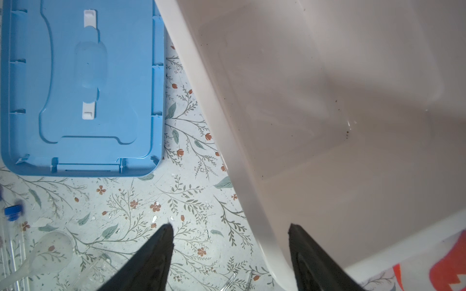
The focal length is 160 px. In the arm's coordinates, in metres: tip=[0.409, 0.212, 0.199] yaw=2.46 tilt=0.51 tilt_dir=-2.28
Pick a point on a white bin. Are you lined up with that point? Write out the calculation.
White bin: at (244, 176)
Spot straight below the gripper: (228, 178)
Error right in the picture ≈ 0.009 m
Error up in the picture ≈ 0.030 m
Picture right, in the arm's axes = (cos(yaw), sin(yaw)) = (cos(2.46), sin(2.46)) = (-0.777, 0.630)
Picture up, in the arm's axes = (-sin(yaw), cos(yaw)) = (-0.630, -0.777)
Move = error right * picture right + error up * picture up = 0.009 * (-0.777, 0.630) + 0.030 * (-0.630, -0.777) = (-0.026, -0.018) m
New position = tip + move = (0.409, 0.212) + (-0.026, -0.018) = (0.383, 0.194) m
Length of the move = sqrt((-0.026)^2 + (-0.018)^2) = 0.032 m
Lined up (within 0.02 m)? 0.032 >= 0.02, so no
